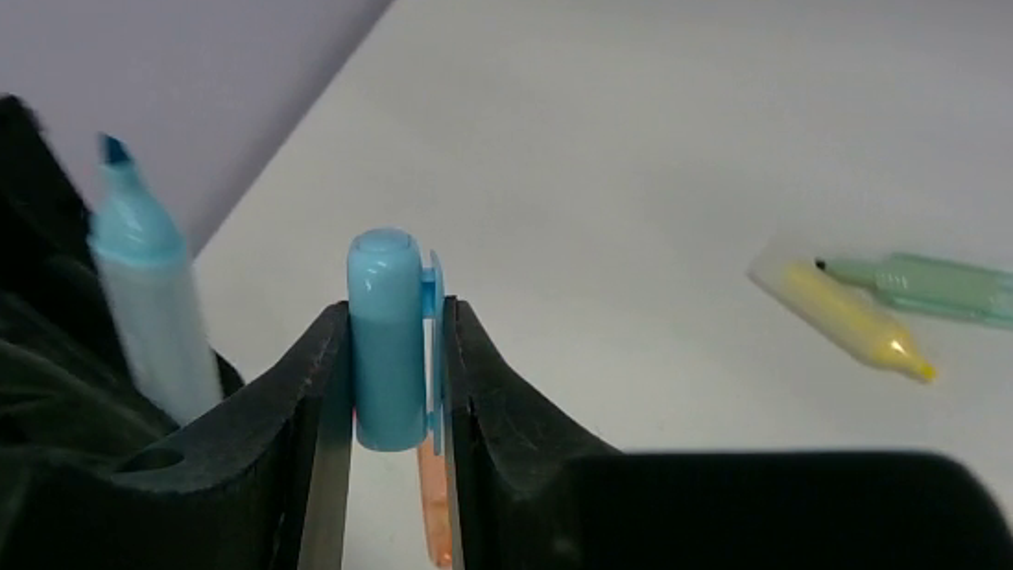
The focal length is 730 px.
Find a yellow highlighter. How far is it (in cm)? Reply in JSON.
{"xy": [844, 318], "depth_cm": 37.1}
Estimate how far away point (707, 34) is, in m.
0.516
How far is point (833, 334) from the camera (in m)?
0.375
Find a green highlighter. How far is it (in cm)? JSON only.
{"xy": [929, 285], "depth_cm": 35.8}
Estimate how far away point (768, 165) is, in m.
0.444
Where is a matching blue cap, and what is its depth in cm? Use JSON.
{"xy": [381, 303], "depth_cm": 12.8}
